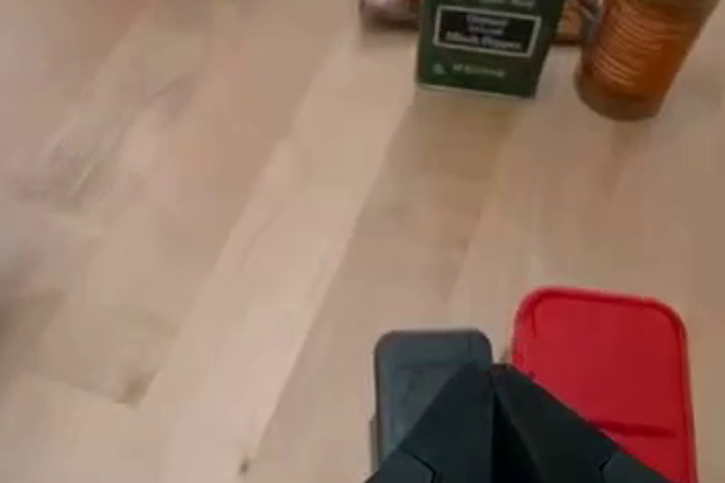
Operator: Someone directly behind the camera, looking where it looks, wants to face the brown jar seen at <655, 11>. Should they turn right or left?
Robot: right
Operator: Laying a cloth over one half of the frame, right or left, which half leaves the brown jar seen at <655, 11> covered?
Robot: right
